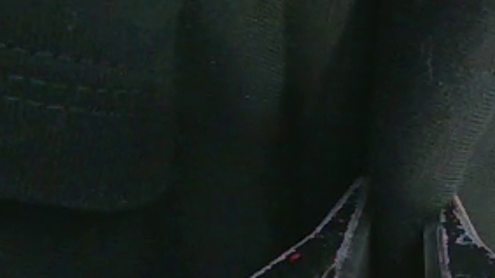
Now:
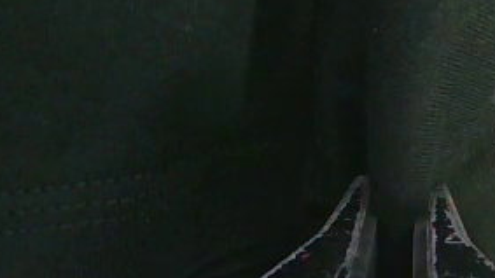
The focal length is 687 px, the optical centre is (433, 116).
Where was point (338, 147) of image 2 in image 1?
moved
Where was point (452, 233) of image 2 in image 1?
on the gripper
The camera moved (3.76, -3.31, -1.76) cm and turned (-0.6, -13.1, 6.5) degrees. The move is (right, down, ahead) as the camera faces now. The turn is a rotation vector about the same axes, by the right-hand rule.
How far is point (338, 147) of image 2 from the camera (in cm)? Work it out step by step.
Same point in image 1: it moved, so can't triangulate
Depth ~ 15.4 cm
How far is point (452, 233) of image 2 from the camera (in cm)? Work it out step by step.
Same point in image 1: it moves with the camera, so can't triangulate
Depth ~ 11.0 cm
